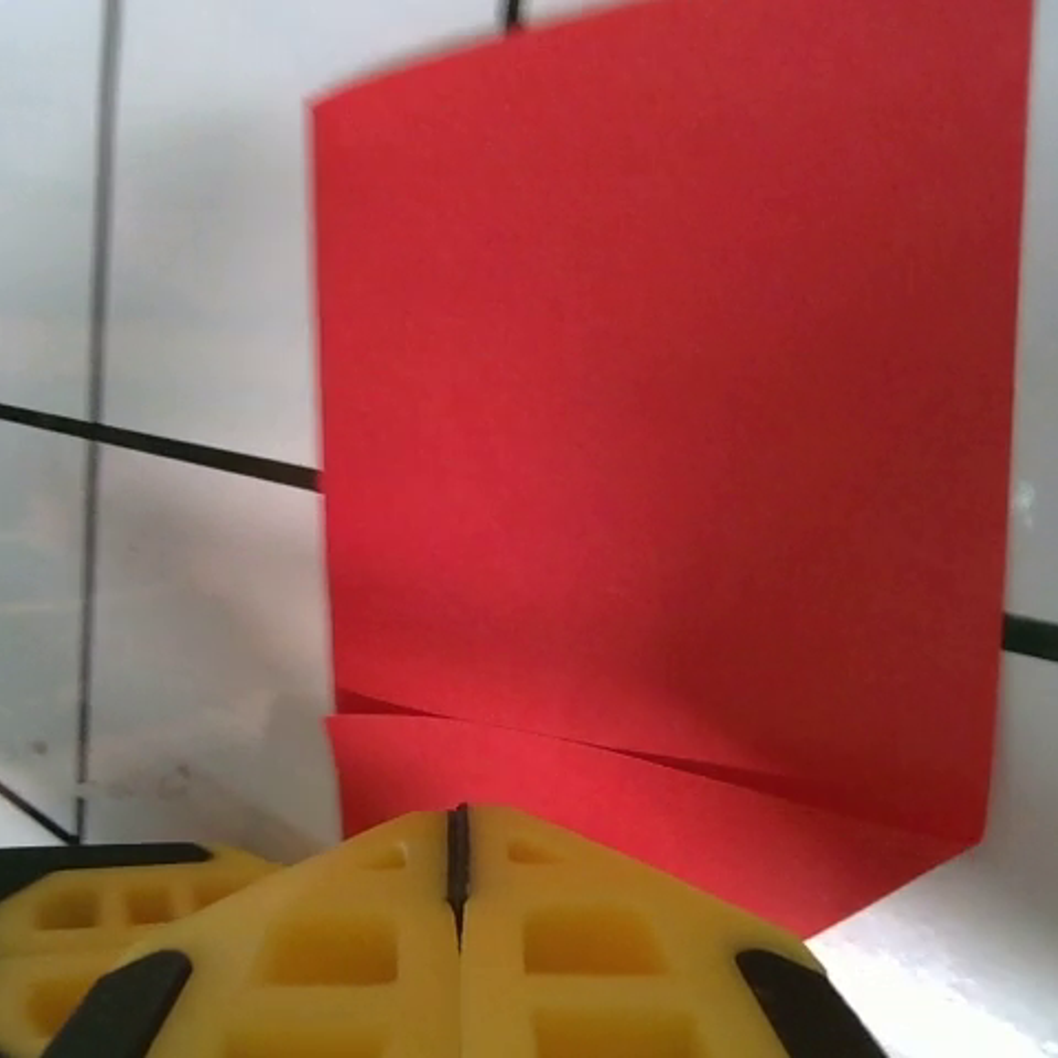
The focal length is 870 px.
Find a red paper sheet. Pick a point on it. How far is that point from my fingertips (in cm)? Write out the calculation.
Where the fingertips would meet: at (459, 859), depth ≈ 9.3 cm
Red paper sheet: at (668, 265), depth ≈ 11.0 cm
Forward = object depth - fingertip depth = 11.0 - 9.3 = 1.7 cm
Right of the fingertips ≈ 2.7 cm
Down from the fingertips ≈ -6.9 cm
Total distance = √(forward² + right² + down²) = √(1.7² + 2.7² + (-6.9)²) = 7.6 cm
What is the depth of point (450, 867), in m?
0.076
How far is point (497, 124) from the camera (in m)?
0.124
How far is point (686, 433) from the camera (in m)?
0.110
